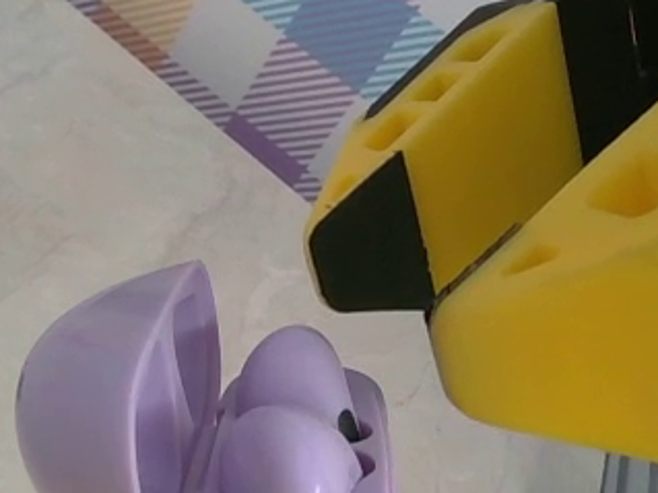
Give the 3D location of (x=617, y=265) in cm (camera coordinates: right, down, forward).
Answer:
(2.9, 0.2, 8.3)

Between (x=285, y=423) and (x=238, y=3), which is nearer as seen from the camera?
(x=285, y=423)

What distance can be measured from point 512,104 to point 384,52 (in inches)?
23.01

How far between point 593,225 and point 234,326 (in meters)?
0.439

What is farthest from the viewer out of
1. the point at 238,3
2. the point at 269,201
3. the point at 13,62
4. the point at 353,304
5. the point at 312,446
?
the point at 238,3

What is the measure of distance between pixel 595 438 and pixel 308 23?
0.669 metres

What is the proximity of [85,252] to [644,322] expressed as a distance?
0.440 metres

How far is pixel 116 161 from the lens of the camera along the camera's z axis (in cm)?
57.5

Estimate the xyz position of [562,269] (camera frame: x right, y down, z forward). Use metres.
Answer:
(0.025, 0.002, 0.087)

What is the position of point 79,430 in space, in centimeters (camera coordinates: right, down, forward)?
(-2.1, 1.6, 6.8)

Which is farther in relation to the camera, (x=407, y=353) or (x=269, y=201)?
(x=269, y=201)

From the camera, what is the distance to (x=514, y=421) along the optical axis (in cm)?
9.5

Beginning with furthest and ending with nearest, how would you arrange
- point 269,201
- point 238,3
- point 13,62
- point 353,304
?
point 238,3, point 269,201, point 13,62, point 353,304

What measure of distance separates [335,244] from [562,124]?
0.155 ft

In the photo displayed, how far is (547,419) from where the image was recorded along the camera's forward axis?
9.3 centimetres

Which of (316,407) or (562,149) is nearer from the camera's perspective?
(316,407)

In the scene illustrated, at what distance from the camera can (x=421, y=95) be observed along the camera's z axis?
14.9cm

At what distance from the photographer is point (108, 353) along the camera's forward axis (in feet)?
0.236

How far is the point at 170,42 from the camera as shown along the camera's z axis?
777 millimetres

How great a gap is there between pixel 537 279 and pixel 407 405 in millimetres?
482

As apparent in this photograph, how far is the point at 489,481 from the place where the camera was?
54.6 cm

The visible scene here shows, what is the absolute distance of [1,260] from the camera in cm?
44.1

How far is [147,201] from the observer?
0.560 meters
